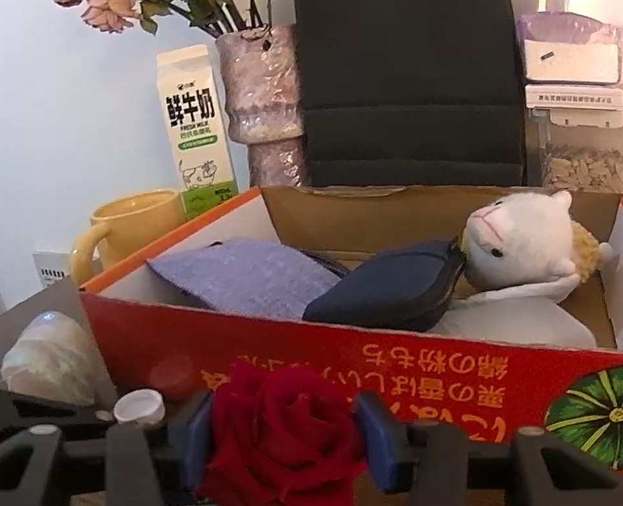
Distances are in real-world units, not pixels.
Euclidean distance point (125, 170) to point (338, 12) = 59.7 cm.
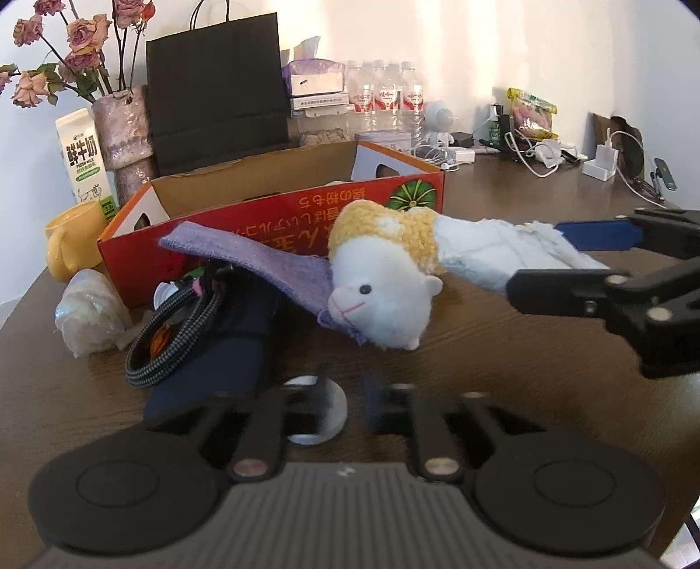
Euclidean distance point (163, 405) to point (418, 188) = 27.4 cm.
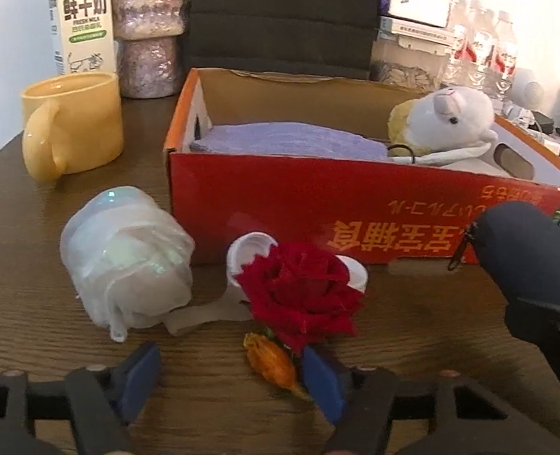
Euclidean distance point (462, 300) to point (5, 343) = 26.5 cm.
